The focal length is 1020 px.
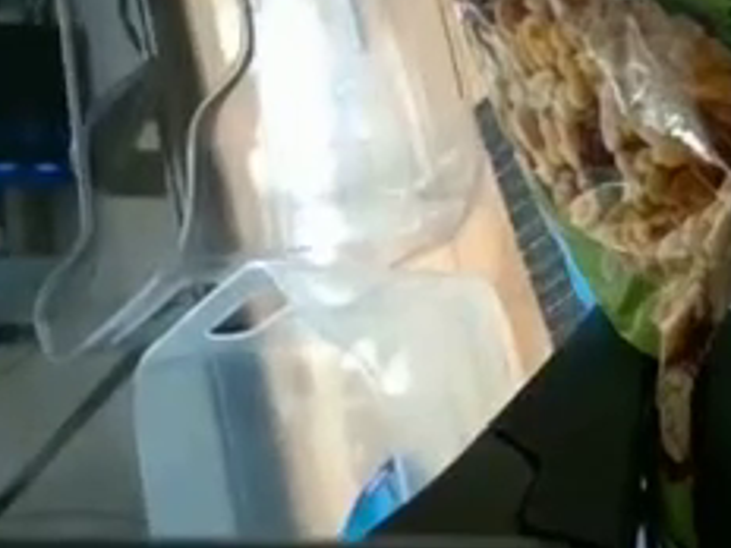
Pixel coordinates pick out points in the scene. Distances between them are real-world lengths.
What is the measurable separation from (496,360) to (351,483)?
0.389 feet

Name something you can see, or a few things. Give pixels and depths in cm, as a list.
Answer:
- granola bar (612, 86): 8.5 cm

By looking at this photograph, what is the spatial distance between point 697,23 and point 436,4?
0.289m

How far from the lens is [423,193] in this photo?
0.379m

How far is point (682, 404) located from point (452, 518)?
0.029 meters

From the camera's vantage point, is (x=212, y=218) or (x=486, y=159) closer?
(x=486, y=159)

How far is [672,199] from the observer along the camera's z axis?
3.29 inches

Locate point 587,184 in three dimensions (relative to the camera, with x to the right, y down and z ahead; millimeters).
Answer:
(20, -8, 88)

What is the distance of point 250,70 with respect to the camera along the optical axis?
1.629 feet

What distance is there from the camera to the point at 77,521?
10.639ft

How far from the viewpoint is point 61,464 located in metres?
3.364

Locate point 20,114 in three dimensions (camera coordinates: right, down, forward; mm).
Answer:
(-938, -452, 3051)

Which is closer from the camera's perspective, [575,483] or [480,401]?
[575,483]

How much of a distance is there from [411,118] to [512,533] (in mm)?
330

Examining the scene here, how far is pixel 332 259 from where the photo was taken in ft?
1.449

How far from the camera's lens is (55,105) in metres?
3.105

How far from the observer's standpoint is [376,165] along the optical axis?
1.333 ft
